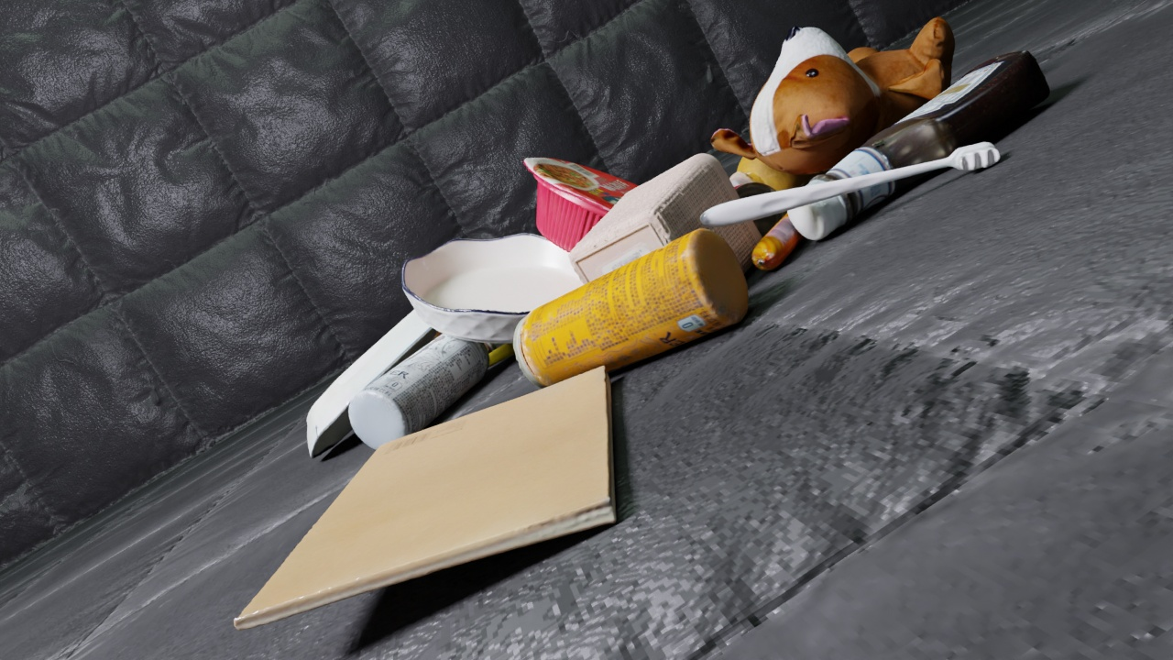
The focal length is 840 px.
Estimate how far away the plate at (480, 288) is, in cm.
82.6
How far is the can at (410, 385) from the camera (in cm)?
75.0
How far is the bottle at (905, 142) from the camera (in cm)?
57.7
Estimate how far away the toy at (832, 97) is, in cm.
68.0
